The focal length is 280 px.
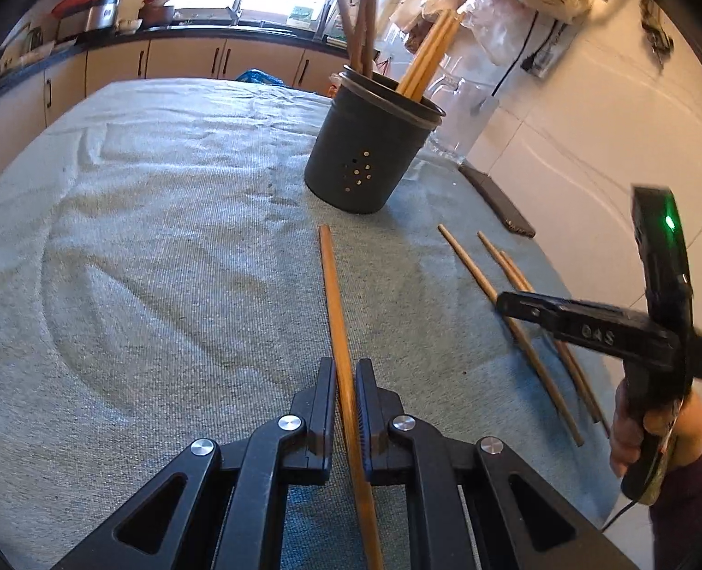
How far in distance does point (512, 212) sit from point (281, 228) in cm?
37.3

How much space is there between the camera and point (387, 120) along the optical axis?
0.158 m

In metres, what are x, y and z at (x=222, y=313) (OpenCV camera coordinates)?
(-0.061, 0.013, 0.124)

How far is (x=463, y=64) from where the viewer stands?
0.611 m

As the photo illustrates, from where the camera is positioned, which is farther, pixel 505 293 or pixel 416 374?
pixel 505 293

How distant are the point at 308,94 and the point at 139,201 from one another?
15.40 inches

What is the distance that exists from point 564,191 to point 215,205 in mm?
594

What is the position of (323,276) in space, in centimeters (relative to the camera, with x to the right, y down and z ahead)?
(-1.6, -0.5, 16.5)

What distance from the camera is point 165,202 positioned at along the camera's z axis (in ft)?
0.497

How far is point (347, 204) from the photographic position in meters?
0.210

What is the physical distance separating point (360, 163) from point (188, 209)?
119 mm

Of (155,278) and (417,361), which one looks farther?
(417,361)

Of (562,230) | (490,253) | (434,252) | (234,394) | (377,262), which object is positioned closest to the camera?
(234,394)

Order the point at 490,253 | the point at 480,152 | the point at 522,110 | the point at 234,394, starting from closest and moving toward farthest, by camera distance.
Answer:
the point at 234,394 < the point at 490,253 < the point at 522,110 < the point at 480,152

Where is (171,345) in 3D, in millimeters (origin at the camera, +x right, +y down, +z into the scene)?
(-78, 26, 104)

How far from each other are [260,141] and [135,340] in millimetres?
222

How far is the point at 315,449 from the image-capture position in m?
0.068

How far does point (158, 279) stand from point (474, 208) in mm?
356

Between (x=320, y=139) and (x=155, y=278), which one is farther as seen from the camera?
(x=320, y=139)

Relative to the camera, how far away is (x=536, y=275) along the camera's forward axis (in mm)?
300

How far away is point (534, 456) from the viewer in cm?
13.4

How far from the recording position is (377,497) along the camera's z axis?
0.095m

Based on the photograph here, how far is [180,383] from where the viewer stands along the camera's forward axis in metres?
0.096
